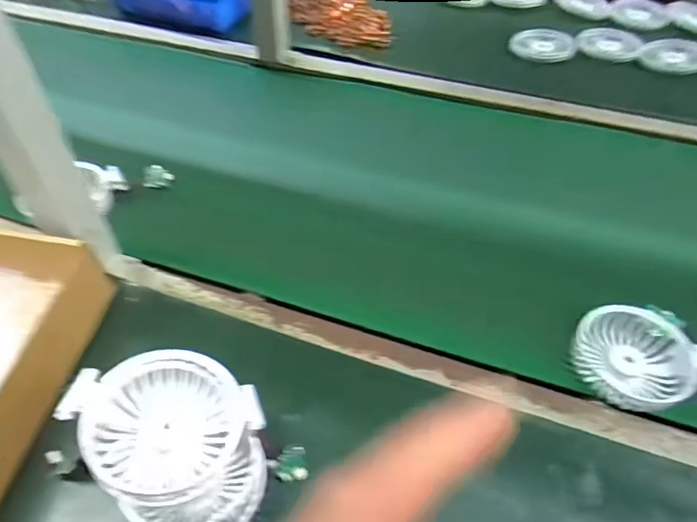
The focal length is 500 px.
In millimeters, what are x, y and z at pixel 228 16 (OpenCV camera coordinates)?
(-189, -386, 781)

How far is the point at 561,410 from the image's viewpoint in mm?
411

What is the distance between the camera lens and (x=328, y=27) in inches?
31.38

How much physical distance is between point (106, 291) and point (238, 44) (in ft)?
1.65

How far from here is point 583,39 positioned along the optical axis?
77.4cm

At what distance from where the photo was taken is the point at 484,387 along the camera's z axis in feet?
1.39

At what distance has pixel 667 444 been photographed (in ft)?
1.32

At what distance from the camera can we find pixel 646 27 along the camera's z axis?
0.81 meters

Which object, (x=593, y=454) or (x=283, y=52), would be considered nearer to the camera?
(x=593, y=454)

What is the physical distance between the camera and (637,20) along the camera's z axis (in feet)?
2.67

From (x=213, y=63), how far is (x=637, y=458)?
2.461 feet

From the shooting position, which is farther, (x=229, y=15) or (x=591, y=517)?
(x=229, y=15)

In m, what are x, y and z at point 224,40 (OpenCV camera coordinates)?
(-0.200, -0.355, 0.796)

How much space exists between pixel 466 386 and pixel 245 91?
1.978 feet

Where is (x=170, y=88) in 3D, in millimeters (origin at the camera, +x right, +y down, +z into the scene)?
(-291, -281, 802)

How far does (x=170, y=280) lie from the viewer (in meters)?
0.48

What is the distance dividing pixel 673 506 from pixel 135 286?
0.47 metres

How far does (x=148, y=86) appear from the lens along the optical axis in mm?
799

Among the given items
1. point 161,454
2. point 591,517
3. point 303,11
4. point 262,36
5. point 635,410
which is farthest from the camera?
point 303,11

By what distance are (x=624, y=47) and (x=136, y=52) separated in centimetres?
73.9

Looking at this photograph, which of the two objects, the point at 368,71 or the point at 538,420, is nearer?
the point at 538,420

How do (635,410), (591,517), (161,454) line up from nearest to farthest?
(161,454) < (591,517) < (635,410)

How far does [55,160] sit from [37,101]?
0.05m
